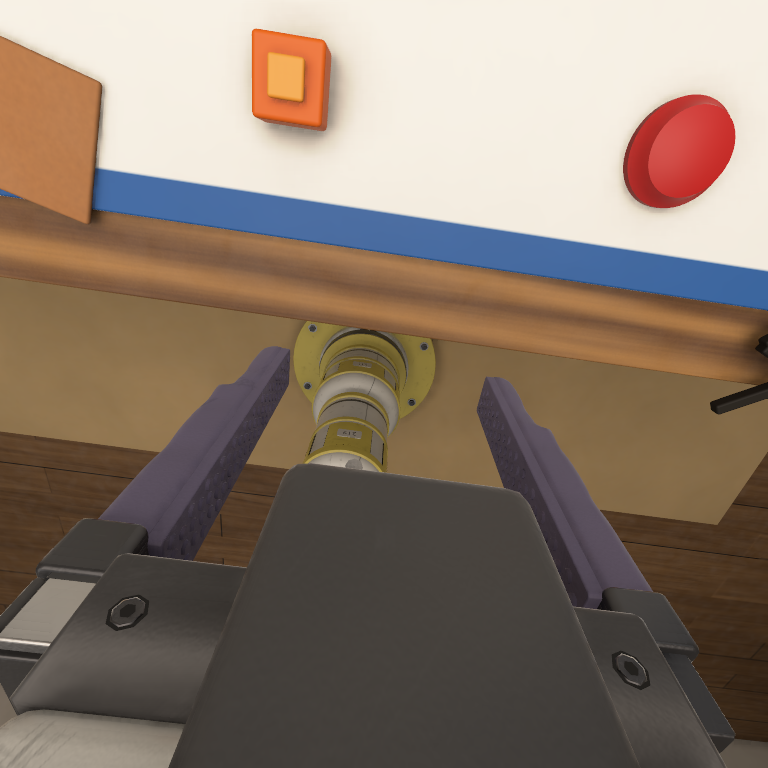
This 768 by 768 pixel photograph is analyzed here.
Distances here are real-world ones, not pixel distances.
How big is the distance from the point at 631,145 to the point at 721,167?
0.057 metres

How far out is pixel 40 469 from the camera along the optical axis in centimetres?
144.8

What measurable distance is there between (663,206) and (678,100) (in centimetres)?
6.2

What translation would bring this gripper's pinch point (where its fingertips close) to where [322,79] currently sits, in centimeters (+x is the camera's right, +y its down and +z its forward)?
(-3.8, -18.1, 7.2)

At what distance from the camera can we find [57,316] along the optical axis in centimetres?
118.2

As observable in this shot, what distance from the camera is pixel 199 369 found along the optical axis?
1245 millimetres

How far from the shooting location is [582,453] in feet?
4.393

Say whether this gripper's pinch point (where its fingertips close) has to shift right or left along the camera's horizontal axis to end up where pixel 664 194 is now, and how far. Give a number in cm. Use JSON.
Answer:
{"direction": "right", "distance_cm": 18.7}

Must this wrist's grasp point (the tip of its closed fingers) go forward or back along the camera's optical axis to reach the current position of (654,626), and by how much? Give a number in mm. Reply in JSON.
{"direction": "back", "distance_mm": 98}

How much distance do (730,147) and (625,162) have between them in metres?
0.058

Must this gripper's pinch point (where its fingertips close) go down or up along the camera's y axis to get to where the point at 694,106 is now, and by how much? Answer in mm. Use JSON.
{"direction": "up", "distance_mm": 169}

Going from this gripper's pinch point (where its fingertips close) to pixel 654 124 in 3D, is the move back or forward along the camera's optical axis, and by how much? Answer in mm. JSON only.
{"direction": "forward", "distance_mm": 88}

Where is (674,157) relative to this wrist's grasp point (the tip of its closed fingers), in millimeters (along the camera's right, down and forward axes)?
(184, -143, 86)

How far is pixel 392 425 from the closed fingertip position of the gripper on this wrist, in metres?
0.767

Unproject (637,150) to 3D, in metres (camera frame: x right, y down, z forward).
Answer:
(0.168, -0.154, 0.264)

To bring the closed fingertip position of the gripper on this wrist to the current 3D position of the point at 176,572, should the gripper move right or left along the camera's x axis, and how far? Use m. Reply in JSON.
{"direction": "left", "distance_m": 0.031}

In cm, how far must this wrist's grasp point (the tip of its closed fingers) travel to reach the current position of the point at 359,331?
92.8

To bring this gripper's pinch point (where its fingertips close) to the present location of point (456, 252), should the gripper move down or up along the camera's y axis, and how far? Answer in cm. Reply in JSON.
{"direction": "up", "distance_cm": 9.9}

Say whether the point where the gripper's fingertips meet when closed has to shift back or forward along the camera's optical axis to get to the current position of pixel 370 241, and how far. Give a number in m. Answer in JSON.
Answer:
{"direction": "forward", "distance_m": 0.134}

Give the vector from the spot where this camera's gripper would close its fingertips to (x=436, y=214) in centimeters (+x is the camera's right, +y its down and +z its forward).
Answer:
(3.8, -12.3, 12.5)
